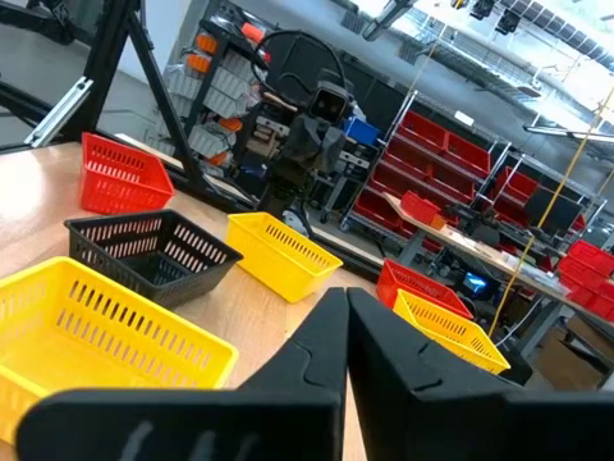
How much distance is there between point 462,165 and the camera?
443.6 centimetres

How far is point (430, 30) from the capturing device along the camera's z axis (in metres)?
4.251

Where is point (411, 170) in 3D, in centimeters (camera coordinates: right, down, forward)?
(111.5, -63.6, 444.4)

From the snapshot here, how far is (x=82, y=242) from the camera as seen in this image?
34.4 centimetres

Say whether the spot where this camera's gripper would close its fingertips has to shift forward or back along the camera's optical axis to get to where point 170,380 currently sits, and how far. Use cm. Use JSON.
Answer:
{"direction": "forward", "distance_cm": 19.2}

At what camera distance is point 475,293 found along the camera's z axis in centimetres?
385.1

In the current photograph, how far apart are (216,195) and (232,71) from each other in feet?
7.533

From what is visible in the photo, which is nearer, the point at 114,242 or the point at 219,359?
the point at 219,359

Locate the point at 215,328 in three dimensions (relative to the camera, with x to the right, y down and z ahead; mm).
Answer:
(-91, 98, 411)

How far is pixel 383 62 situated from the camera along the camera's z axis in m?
4.500

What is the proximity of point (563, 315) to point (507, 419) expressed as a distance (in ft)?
13.836

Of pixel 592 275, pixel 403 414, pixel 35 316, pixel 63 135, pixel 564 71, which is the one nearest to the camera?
pixel 403 414

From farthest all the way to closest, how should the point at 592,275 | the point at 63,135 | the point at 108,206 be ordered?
the point at 592,275
the point at 63,135
the point at 108,206

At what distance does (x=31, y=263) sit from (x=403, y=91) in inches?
172.81

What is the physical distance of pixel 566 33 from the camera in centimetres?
358.1

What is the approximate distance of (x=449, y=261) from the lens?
16.186 ft

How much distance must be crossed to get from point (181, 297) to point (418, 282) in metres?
0.504

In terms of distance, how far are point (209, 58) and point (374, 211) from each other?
2786mm

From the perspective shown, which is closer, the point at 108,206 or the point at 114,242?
the point at 114,242

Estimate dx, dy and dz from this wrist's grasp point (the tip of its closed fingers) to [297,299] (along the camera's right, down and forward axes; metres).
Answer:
(-0.022, 0.069, 0.423)

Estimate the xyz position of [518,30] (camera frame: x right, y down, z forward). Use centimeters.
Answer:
(199.9, -189.1, 389.3)

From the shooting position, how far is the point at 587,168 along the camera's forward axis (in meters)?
4.663

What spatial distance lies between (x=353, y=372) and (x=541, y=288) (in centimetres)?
287.1

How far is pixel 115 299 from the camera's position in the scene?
29.7 cm

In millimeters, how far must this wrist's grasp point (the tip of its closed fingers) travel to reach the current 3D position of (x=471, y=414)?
68

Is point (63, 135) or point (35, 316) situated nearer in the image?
point (35, 316)

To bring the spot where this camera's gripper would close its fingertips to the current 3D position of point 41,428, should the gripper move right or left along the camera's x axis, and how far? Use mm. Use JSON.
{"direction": "left", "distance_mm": 33}
